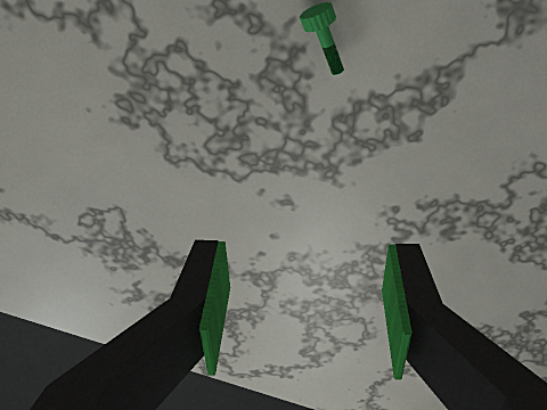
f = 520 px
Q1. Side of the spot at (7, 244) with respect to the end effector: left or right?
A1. left

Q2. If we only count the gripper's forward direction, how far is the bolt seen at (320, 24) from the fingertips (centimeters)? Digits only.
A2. 5

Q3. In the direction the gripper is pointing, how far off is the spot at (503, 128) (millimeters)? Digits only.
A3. 56

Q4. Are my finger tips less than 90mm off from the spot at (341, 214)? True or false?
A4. true

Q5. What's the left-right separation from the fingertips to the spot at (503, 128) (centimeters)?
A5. 6 right

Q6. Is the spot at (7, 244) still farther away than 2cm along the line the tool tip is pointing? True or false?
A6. true

